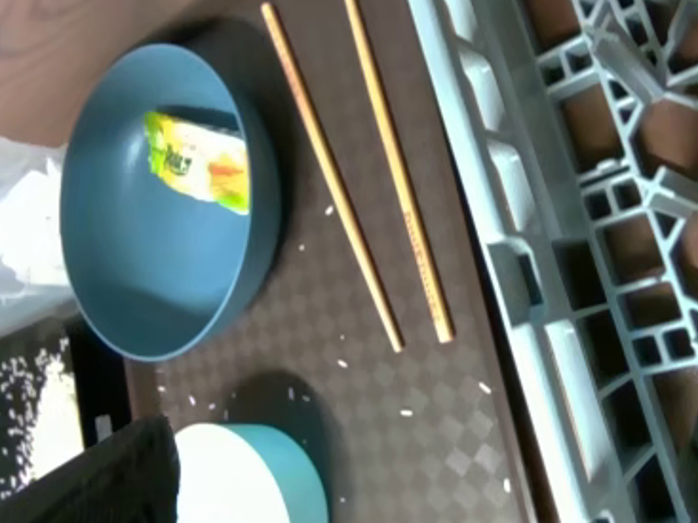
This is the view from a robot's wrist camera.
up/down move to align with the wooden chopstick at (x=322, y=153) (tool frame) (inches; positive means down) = 1.4
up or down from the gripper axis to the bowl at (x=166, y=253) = down
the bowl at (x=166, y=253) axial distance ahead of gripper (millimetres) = 333
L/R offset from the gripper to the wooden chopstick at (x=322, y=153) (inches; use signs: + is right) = -2.4
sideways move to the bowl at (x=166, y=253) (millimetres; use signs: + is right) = -189
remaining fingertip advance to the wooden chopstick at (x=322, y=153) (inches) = 11.3
